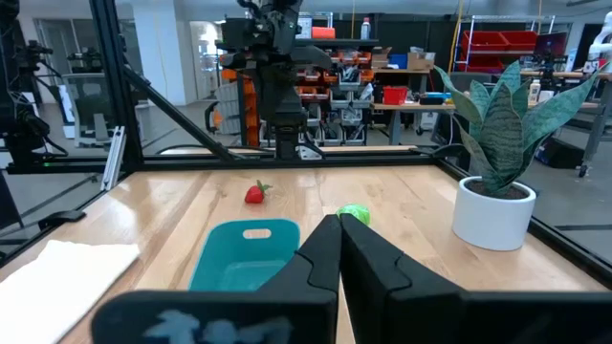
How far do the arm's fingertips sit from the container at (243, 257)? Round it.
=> 30 cm.
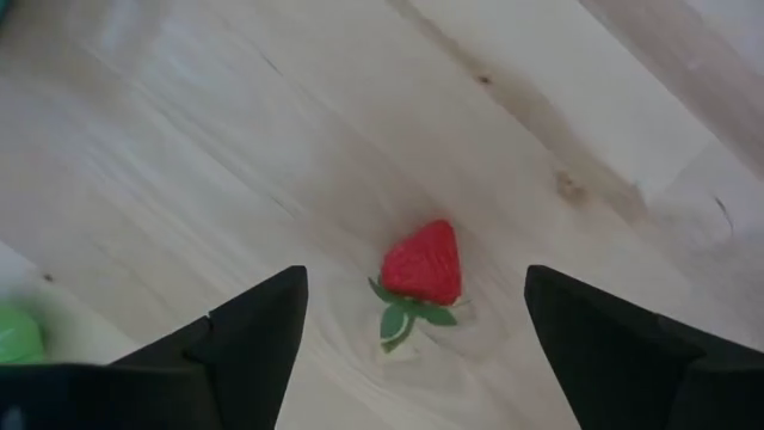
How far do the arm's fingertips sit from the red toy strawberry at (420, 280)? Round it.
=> 3 cm.
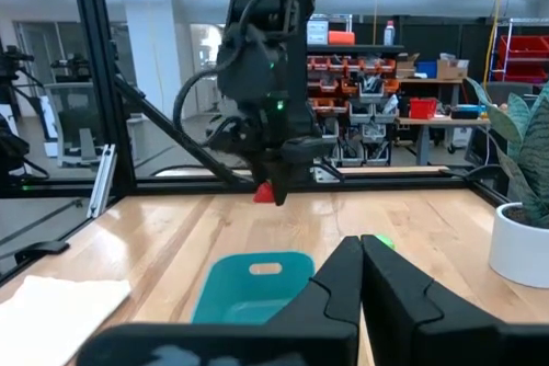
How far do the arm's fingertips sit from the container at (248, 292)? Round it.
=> 30 cm.
